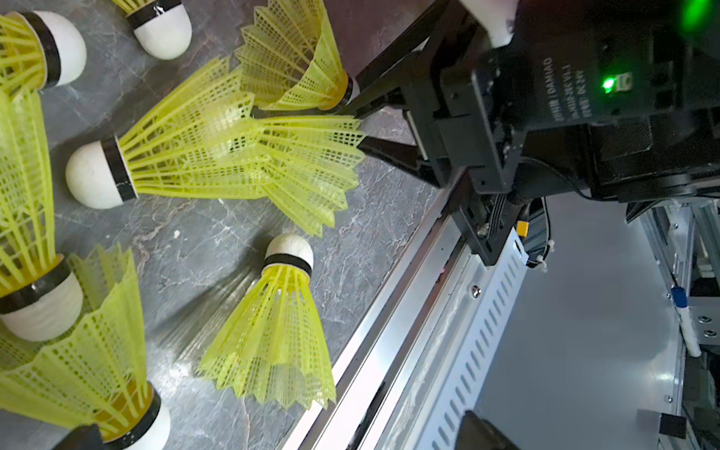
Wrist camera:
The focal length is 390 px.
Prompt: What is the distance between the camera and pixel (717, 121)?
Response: 29.2 centimeters

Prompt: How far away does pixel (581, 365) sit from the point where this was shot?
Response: 50.0 centimeters

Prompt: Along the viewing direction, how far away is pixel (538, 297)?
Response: 44.4 centimeters

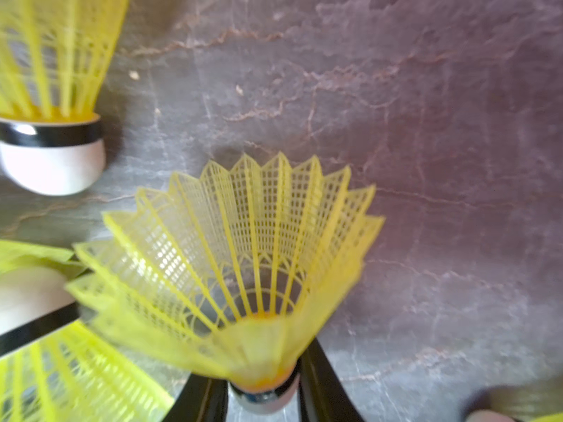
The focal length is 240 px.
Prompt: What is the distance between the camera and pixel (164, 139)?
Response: 8.7 centimeters

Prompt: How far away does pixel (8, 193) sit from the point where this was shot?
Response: 8.3 centimeters

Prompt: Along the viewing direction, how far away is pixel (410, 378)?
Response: 12.8 centimeters

